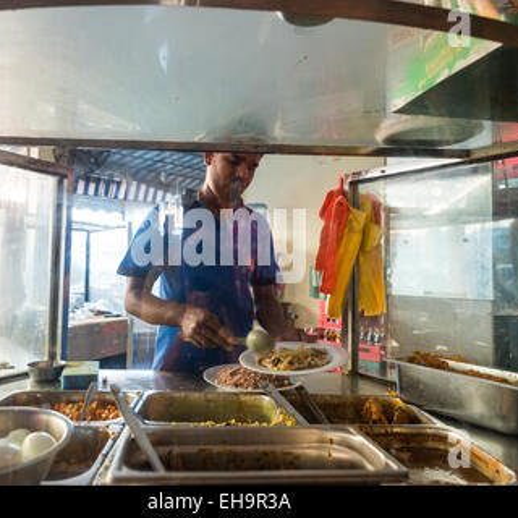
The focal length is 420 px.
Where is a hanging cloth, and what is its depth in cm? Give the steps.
Location: (371, 261)
Endpoints: (369, 195), (371, 314)
Span in pixels = sqrt((371 - 369)**2 + (314 - 195)**2) = 119 px
Physical span ~ 32.9 cm
Depth = focal length * physical span / span in pixels = 420 * 32.9 / 119 = 116.1 cm
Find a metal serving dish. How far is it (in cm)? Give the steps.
Location: (256, 455)
Endpoints: (117, 455), (405, 468)
Span in pixels = sqrt((405 - 117)**2 + (468 - 455)**2) = 288 px
Physical span ~ 37.5 cm
Depth = focal length * physical span / span in pixels = 420 * 37.5 / 288 = 54.7 cm
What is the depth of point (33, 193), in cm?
110.7
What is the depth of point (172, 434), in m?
0.546
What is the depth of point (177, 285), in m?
1.211
